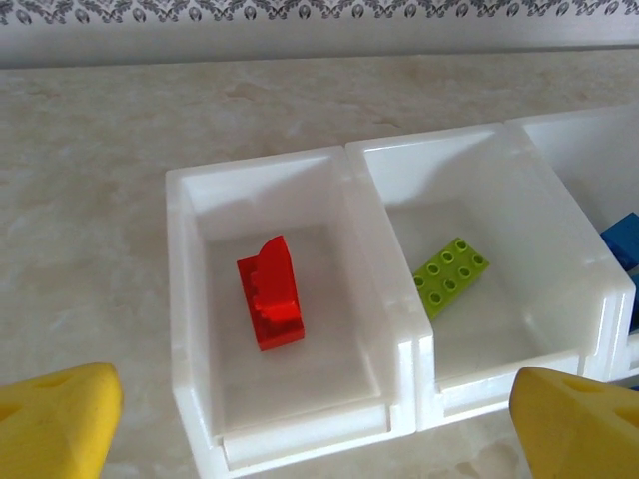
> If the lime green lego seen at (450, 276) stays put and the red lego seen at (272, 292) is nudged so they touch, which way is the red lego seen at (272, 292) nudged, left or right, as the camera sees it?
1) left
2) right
2
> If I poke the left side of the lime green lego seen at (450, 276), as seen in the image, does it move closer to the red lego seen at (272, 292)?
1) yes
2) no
2
